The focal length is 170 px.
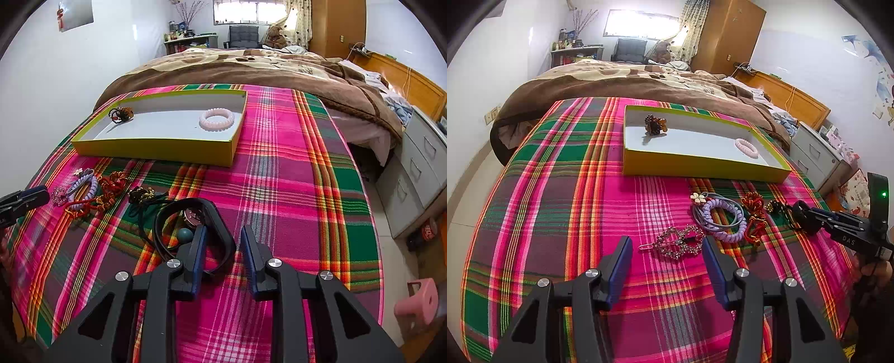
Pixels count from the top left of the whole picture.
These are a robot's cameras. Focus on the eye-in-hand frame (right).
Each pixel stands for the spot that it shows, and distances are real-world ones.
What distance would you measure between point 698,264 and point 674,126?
250mm

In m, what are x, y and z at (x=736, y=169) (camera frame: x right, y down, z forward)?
(0.091, -0.035, 0.216)

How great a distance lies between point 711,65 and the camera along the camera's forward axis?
1744 millimetres

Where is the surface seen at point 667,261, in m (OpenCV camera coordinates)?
(-0.001, 0.054, 0.134)

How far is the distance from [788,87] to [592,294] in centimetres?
203.1

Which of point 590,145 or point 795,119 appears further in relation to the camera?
point 795,119

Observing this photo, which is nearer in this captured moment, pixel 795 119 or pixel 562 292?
pixel 562 292

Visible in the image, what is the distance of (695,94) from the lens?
814 mm

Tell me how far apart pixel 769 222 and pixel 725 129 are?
0.22m

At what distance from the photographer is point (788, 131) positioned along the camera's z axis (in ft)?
3.21

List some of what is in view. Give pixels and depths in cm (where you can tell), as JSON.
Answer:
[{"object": "purple coil hair tie", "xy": [725, 221]}, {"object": "rhinestone hair clip", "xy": [677, 245], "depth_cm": 14.1}, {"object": "yellow tray", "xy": [698, 167], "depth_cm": 20.1}, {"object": "red knotted cord", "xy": [754, 221]}, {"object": "plaid cloth", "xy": [559, 195], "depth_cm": 14.8}, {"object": "pink coil bracelet", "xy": [747, 148]}]

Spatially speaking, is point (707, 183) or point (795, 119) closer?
point (707, 183)

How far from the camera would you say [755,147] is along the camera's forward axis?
336 millimetres

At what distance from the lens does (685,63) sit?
2.14 metres

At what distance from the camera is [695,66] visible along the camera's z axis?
214.4 centimetres

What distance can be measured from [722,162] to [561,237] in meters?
0.19

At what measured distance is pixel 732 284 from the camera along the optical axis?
71mm

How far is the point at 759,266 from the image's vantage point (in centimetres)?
14.6
